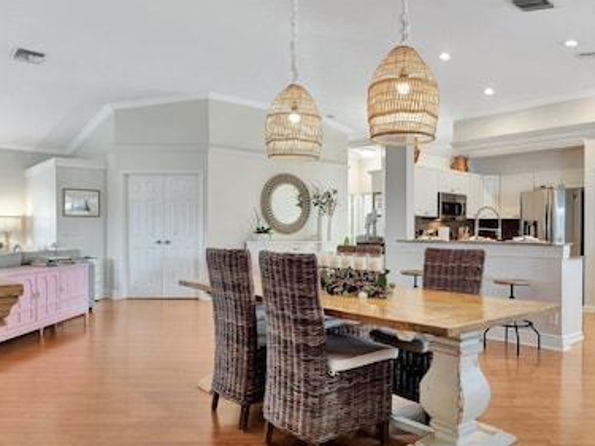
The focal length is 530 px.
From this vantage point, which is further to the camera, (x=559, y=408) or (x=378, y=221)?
(x=378, y=221)

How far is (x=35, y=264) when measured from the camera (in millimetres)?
5632

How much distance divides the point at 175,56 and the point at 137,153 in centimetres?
226

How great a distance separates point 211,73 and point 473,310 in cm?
558

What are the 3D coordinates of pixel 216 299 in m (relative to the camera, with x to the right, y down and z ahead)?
(-0.47, 0.46, 3.21)

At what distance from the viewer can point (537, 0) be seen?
417cm

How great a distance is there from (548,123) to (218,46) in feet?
14.3

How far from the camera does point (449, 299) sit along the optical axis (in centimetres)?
292

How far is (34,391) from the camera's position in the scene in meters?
3.83

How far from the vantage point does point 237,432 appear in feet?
9.78

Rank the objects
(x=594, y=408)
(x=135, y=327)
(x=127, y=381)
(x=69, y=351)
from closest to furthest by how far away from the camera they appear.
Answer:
(x=594, y=408)
(x=127, y=381)
(x=69, y=351)
(x=135, y=327)

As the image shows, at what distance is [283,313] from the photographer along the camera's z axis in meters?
2.55

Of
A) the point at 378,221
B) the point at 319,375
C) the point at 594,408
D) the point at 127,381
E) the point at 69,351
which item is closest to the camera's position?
the point at 319,375

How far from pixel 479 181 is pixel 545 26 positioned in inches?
157

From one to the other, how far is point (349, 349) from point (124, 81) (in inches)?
237

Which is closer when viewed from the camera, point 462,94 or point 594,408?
point 594,408

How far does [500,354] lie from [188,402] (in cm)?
277

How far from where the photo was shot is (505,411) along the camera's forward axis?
315 cm

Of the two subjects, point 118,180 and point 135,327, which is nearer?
point 135,327

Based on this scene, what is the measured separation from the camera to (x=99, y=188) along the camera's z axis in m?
8.85

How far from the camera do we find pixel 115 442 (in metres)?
2.89

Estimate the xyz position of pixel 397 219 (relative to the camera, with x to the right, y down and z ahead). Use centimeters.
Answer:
(128, -4, 660)

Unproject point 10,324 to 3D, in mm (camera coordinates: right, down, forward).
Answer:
(-2554, 920, 5013)
